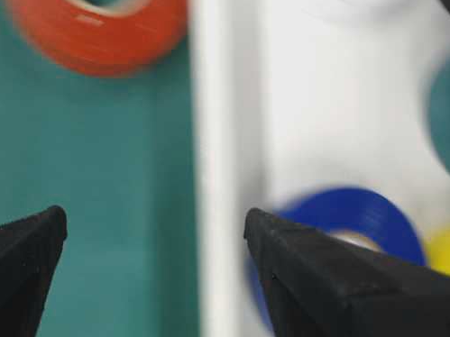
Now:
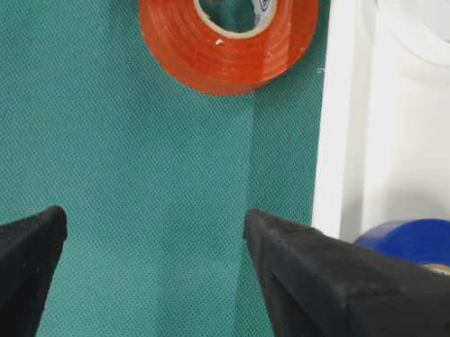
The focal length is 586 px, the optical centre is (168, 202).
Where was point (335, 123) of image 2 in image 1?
[213, 94]
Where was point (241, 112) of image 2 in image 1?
[127, 90]
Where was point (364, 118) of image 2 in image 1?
[262, 85]
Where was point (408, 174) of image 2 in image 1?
[313, 140]
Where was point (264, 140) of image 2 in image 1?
[155, 118]
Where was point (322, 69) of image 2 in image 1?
hidden
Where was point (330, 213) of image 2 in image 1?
[214, 190]
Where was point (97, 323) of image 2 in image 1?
out of view
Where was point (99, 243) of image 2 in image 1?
out of view
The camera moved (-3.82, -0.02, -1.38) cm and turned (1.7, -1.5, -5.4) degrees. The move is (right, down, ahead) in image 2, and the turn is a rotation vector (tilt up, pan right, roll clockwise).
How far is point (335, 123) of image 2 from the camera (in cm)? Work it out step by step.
Match in image 1: (213, 94)
Lens distortion: small
Without the rotation = (213, 94) rotated by (-1.7, 1.5, 5.4) degrees = (237, 117)
Shift in x = 237 - 335 = -98 px
Pixels from centre = 237 - 168 = 69 px
Depth = (focal length · move right - pixels from centre · move ahead) / shift = (586 · (-3.82) - 69 · (-1.38)) / (-98) = (-2238.52 - (-95.22)) / (-98) = -2143.3 / (-98) = 21.9 cm
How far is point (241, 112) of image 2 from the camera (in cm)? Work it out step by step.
Match in image 1: (127, 90)
Lens distortion: small
Without the rotation = (127, 90) rotated by (-1.7, 1.5, 5.4) degrees = (152, 105)
Shift in x = 152 - 241 = -89 px
Pixels from centre = 152 - 168 = -16 px
Depth = (focal length · move right - pixels from centre · move ahead) / shift = (586 · (-3.82) - (-16) · (-1.38)) / (-89) = (-2238.52 - 22.08) / (-89) = -2260.6 / (-89) = 25.4 cm
